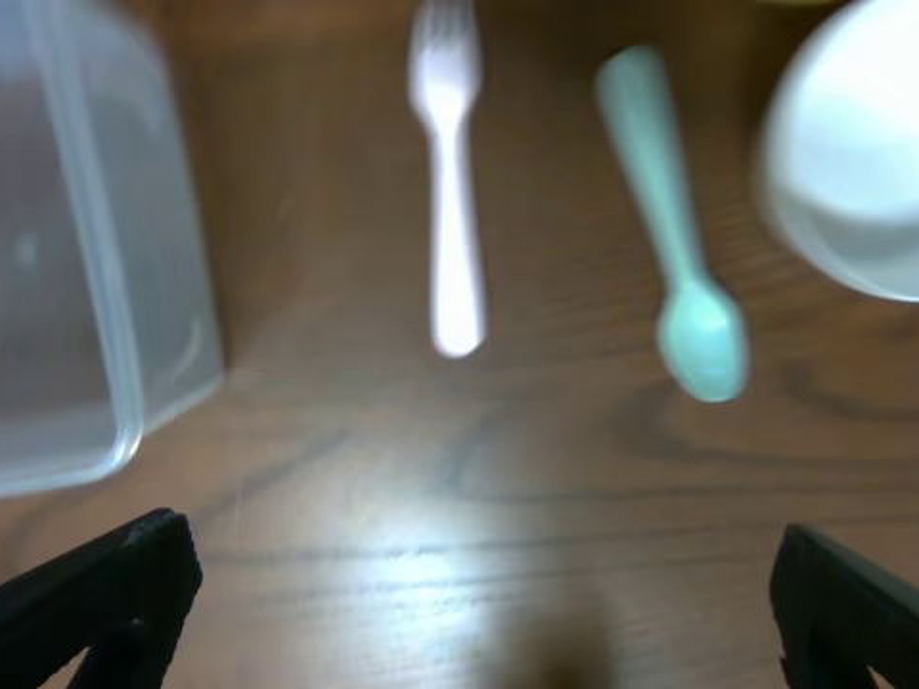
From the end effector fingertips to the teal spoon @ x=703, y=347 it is 8 inches.
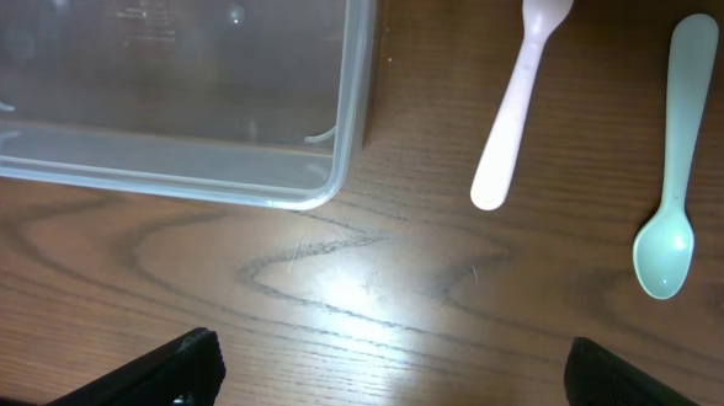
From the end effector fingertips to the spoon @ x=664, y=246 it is 9 inches.
